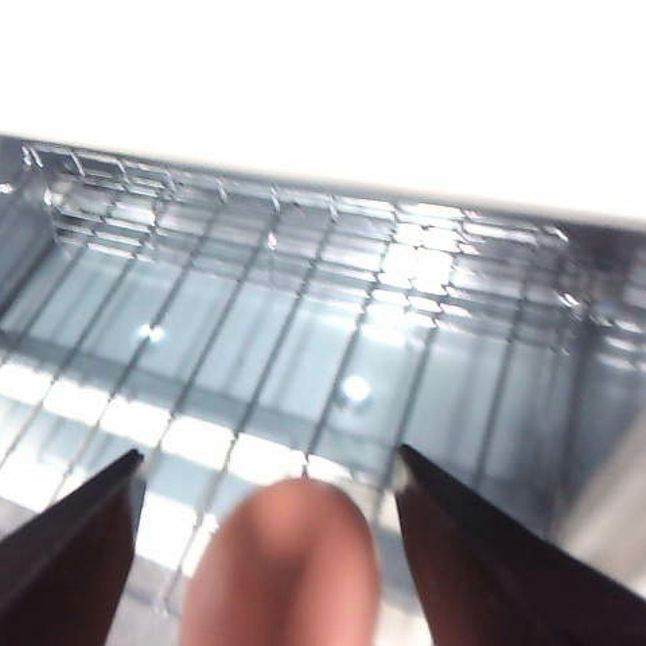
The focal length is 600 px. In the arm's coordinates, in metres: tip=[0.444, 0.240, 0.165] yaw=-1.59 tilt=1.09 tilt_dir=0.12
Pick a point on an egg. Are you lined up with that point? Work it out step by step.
Egg: pixel (284, 567)
Spot straight below the gripper: (284, 492)
Error right in the picture ≈ 0.000 m
Error up in the picture ≈ -0.017 m
Picture right, in the arm's axes = (cos(yaw), sin(yaw)) = (cos(-1.59), sin(-1.59)) = (-0.019, -1.000)
Picture up, in the arm's axes = (-sin(yaw), cos(yaw)) = (1.000, -0.019)
Move = error right · picture right + error up · picture up = 0.000 · (-0.019, -1.000) + (-0.017) · (1.000, -0.019) = (-0.017, 0.000) m
Goal = tip + move = (0.444, 0.240) + (-0.017, 0.000) = (0.427, 0.240) m
Length of the move = √((-0.017)² + 0.000²) = 0.017 m
Lined up (within 0.02 m)? 0.017 < 0.02, so yes
